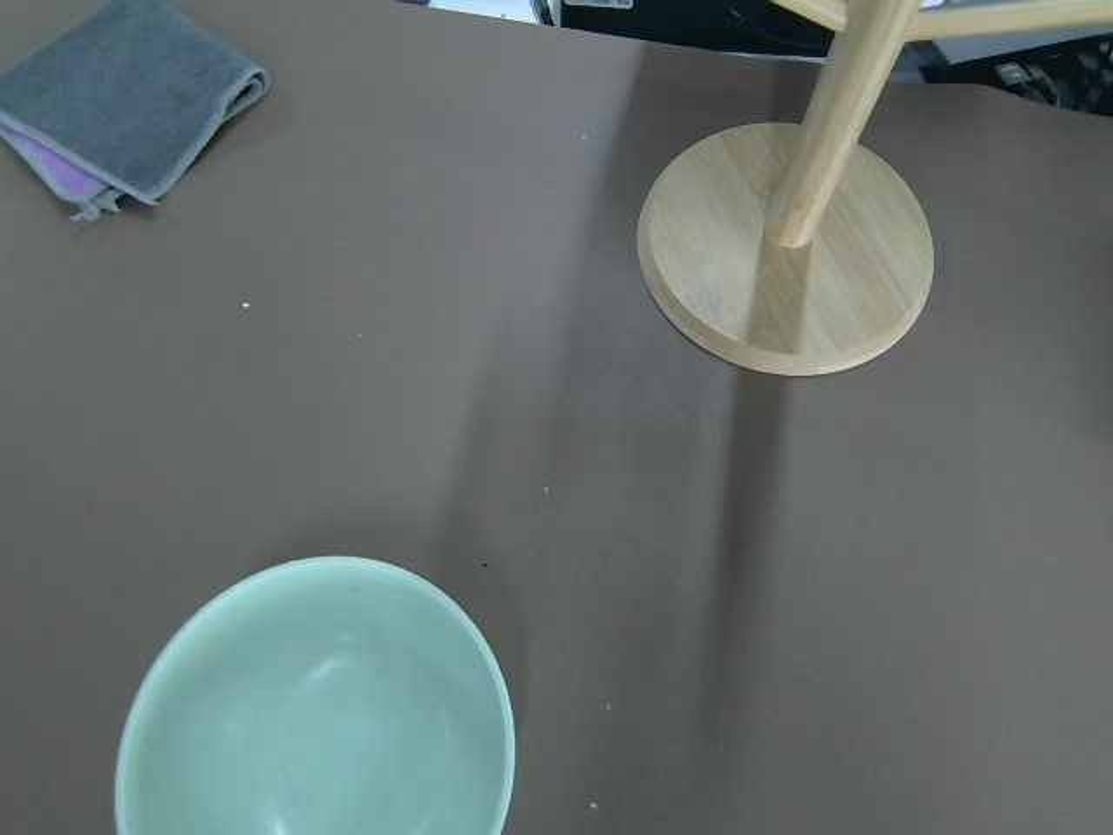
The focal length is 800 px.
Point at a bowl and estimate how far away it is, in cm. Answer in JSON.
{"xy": [331, 700], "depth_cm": 32.6}
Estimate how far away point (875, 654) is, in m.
0.339
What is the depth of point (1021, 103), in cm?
46.0
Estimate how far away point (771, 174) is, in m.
0.425
